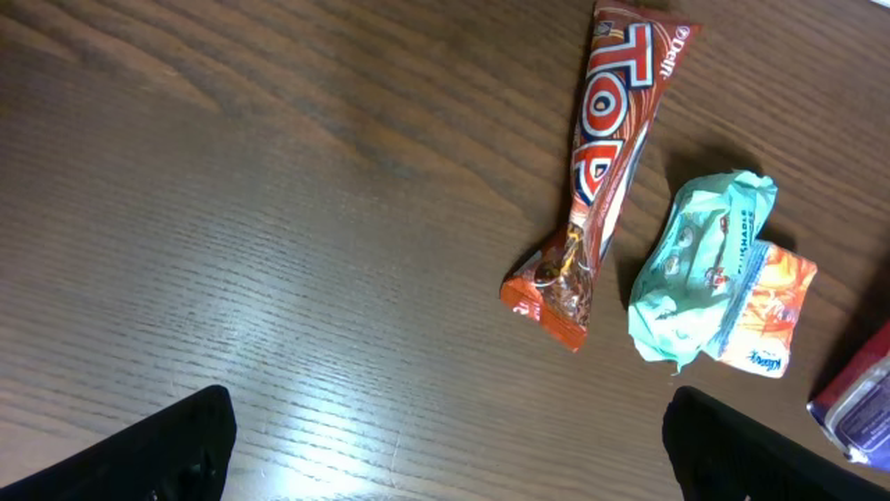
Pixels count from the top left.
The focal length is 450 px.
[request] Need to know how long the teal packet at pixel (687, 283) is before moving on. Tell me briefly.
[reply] Estimated 4.5 inches.
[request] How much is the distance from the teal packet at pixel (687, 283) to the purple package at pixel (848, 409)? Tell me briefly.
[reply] 6.0 inches
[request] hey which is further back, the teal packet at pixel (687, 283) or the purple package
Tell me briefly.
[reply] Looks like the purple package.
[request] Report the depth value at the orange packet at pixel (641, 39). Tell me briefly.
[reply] Around 8.4 inches.
